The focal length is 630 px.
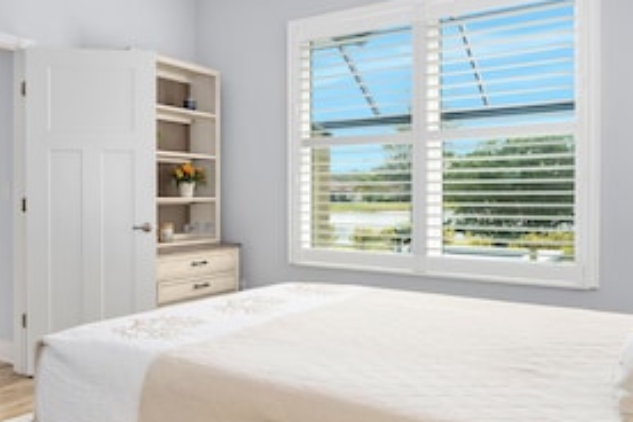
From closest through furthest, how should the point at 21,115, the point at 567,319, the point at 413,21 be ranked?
1. the point at 567,319
2. the point at 21,115
3. the point at 413,21

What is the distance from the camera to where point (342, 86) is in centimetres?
433

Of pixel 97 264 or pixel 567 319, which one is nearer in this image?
pixel 567 319

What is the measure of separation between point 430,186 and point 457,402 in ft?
8.96

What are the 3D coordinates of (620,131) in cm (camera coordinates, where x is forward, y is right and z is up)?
(359, 147, 41)

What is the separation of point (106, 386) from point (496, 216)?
2.78m

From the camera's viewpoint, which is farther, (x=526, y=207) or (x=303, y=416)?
(x=526, y=207)

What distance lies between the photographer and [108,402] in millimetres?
1622

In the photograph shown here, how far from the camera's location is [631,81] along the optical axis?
3557mm

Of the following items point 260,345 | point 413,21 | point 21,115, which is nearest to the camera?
point 260,345

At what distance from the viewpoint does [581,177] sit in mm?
3680

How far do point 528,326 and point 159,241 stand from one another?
273 centimetres

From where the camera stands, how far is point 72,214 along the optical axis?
11.8 ft

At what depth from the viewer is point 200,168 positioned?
185 inches

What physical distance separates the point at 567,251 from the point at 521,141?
64 cm

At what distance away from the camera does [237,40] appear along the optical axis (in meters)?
4.67

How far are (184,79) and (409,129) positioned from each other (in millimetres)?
1690

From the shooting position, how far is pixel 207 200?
460cm

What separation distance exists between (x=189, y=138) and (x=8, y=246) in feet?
5.35

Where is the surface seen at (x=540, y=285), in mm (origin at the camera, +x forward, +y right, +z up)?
(3781, 1151, -399)

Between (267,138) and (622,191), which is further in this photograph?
(267,138)

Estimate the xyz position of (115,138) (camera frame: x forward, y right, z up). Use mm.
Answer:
(3730, -1266, 453)

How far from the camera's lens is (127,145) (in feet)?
12.4
